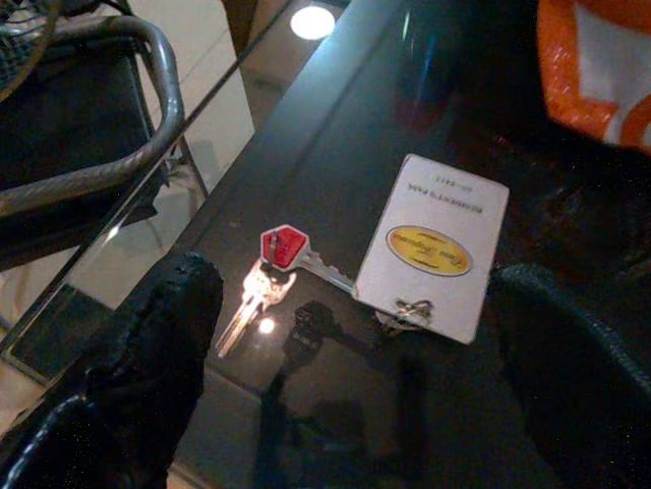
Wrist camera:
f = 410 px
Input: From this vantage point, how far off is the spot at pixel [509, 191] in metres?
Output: 0.192
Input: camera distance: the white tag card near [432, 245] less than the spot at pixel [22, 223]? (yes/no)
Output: Yes
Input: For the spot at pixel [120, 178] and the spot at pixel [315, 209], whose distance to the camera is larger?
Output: spot at pixel [120, 178]
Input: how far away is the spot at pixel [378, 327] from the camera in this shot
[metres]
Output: 0.170
